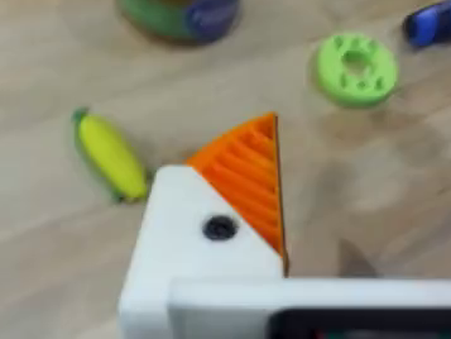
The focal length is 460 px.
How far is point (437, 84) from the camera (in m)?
0.528
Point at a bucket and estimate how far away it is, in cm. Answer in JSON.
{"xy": [177, 10], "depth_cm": 42.0}
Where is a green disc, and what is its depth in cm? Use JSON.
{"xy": [356, 67], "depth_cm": 51.1}
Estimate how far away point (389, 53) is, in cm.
53.9
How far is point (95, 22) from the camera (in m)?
0.482
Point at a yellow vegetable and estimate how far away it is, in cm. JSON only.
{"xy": [108, 153], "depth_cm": 37.8}
